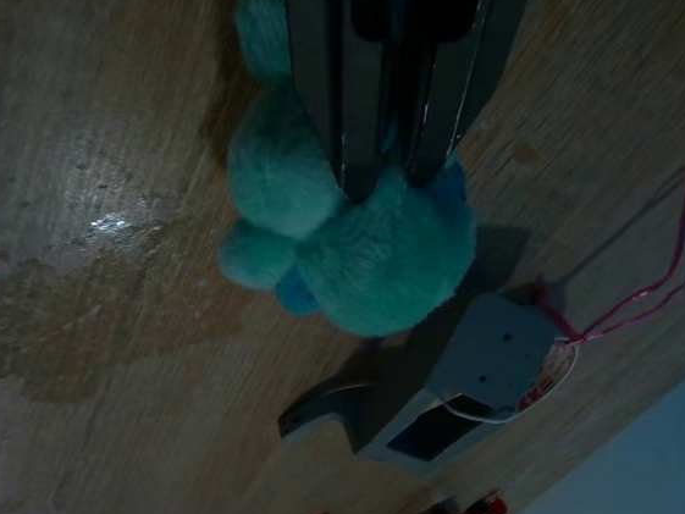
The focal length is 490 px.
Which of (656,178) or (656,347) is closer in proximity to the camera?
(656,178)

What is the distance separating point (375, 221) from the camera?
0.090 metres

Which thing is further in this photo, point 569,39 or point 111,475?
point 111,475

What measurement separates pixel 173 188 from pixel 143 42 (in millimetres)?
43

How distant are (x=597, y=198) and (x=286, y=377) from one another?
0.164 m

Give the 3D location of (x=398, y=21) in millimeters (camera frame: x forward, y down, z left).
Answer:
(75, -37, -9)

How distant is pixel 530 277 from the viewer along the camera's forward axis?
24.0 centimetres

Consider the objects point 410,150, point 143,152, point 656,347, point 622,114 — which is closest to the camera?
point 410,150

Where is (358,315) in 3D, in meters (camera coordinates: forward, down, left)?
(0.097, 0.012, -0.003)

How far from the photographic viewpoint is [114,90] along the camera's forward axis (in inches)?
4.42

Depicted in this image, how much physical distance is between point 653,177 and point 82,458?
28.8cm

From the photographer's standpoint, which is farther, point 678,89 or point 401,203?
point 678,89

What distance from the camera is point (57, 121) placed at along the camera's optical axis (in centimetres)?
11.4

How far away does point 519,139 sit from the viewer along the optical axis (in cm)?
17.1

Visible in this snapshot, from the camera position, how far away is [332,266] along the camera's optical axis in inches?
3.70

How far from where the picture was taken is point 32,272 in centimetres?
14.3

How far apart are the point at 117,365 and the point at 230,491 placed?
0.148m

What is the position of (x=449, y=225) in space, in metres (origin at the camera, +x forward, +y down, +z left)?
(0.094, -0.006, -0.021)

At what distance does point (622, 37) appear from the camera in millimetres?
154

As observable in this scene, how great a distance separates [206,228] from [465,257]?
8.9 cm

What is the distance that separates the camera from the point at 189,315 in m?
0.180

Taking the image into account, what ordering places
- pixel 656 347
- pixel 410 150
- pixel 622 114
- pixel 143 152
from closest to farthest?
pixel 410 150, pixel 143 152, pixel 622 114, pixel 656 347
